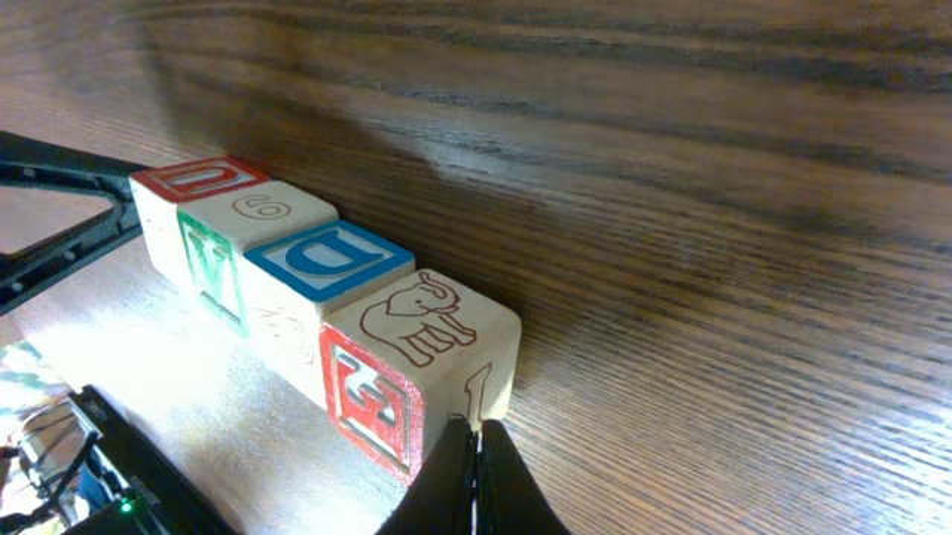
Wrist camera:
Query: Along the tool's pointing axis, how far past the tip is the blue-lettered cube at pixel (x=325, y=266)?
Result: 0.025 meters
Query: I'm trying to aim at the red-lettered pale wooden cube at pixel (x=421, y=342) — tell me the sideways and up/down shift.
Result: left 0.009 meters; up 0.020 meters
Query: Report the horizontal and vertical correction that brings the gripper in line with the blue-lettered cube at pixel (x=325, y=266).
Result: left 0.032 meters; up 0.026 meters
